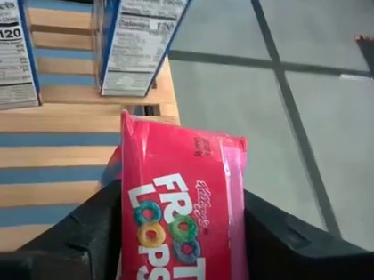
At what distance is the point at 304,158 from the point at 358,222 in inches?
15.89

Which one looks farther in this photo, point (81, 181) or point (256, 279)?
point (81, 181)

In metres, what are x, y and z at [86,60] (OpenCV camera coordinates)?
(-0.086, -0.068, 0.242)

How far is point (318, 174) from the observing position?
1.619 meters

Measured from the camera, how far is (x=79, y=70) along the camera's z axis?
232mm

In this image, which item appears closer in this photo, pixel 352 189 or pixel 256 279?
pixel 256 279

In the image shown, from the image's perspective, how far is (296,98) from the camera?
5.959ft

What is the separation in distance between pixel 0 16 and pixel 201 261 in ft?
0.454

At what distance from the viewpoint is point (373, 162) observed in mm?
1802

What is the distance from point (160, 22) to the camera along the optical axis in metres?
0.173

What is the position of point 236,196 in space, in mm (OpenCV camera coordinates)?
(14, 16, 84)

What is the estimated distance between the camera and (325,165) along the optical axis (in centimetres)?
166.4

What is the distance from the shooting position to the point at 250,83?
174.2cm

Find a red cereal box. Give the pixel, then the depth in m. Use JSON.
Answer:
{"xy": [182, 226], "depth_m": 0.076}

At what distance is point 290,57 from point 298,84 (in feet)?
0.705

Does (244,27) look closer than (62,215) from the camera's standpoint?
No

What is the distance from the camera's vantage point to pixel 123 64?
19.9cm

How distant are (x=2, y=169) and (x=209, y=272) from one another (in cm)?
17.0
